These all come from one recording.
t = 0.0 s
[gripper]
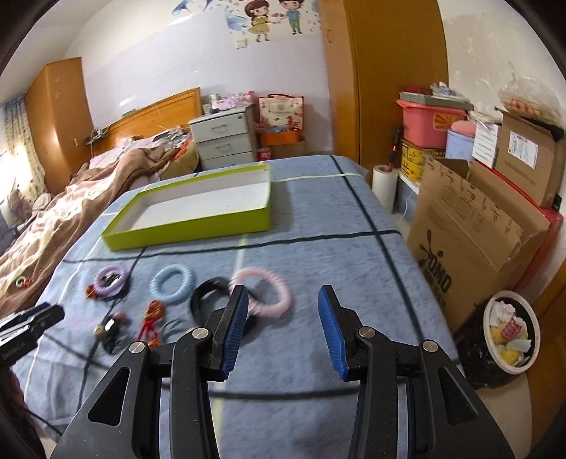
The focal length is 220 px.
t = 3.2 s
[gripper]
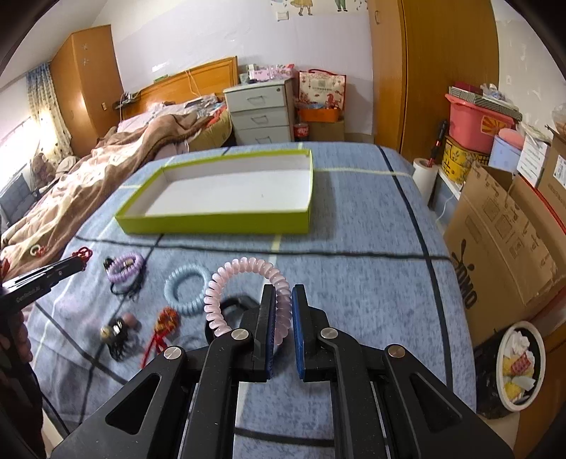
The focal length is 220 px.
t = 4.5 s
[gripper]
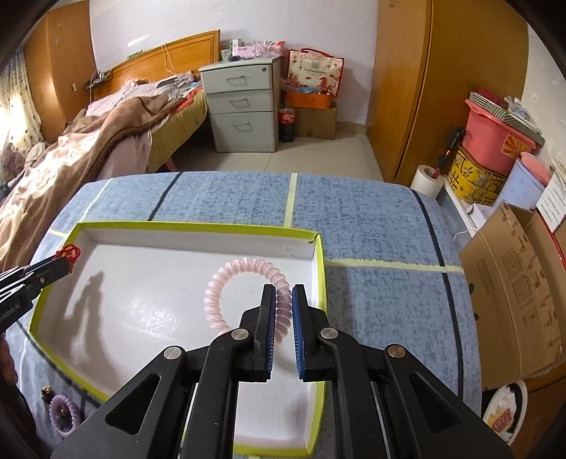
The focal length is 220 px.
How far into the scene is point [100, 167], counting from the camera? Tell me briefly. It's about 47.4 centimetres away.
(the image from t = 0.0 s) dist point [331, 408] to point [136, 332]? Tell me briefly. ~18.7 centimetres
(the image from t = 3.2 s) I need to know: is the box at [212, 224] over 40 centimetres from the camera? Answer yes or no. No.
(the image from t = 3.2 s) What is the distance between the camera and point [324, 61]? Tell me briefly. About 122.4 centimetres from the camera.
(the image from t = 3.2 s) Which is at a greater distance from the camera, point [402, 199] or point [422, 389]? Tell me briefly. Point [402, 199] is the farther one.
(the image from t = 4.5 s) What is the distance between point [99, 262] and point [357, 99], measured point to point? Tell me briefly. It's about 167.4 centimetres.
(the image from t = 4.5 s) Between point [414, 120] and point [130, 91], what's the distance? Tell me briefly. About 178.8 centimetres apart.
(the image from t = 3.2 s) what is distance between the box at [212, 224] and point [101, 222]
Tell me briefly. The distance is about 27.3 centimetres.
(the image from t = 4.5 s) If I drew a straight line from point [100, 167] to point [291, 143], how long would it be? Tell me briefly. The distance is about 112.5 centimetres.
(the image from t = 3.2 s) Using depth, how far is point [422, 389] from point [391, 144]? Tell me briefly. That's roughly 123.2 centimetres.
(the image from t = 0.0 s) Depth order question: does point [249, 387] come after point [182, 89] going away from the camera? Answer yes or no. No.
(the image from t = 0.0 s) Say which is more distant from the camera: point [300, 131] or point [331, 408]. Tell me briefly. Point [300, 131] lies farther out.
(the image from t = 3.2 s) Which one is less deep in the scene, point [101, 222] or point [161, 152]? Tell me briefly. Should be point [101, 222].
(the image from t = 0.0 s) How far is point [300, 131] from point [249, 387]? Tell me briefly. That's roughly 170.0 centimetres.
